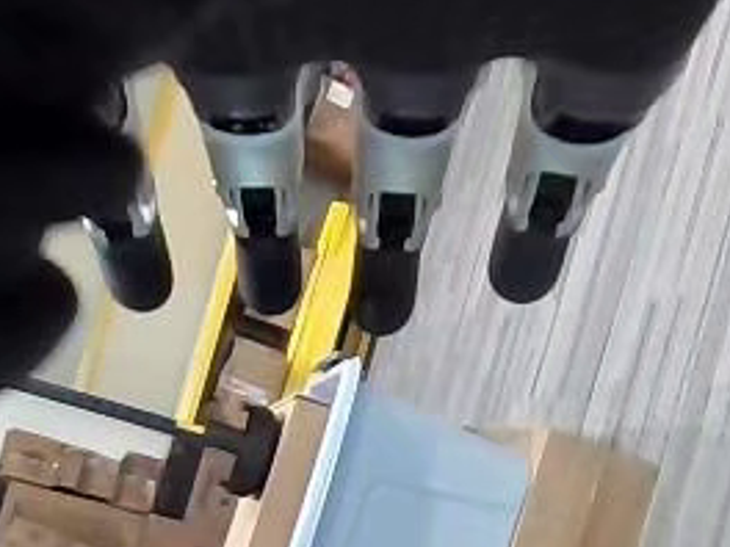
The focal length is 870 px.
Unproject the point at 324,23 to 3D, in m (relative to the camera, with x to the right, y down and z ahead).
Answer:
(-0.004, -0.024, 0.094)

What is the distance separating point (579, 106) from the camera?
0.411 feet

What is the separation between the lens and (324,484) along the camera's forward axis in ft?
3.313

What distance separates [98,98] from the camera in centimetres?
7.2

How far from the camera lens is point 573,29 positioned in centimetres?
10.2

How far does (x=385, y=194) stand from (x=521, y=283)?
0.137ft

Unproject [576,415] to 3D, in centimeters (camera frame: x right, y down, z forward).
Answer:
(29.1, 19.8, 122.4)

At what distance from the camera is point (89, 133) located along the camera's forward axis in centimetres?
7.2

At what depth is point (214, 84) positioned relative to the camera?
4.86 inches

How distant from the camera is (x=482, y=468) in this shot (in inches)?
43.08

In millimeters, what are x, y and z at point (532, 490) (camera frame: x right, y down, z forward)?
(209, 269, 1082)

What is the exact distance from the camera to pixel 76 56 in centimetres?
6.8

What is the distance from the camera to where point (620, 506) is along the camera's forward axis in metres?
1.059
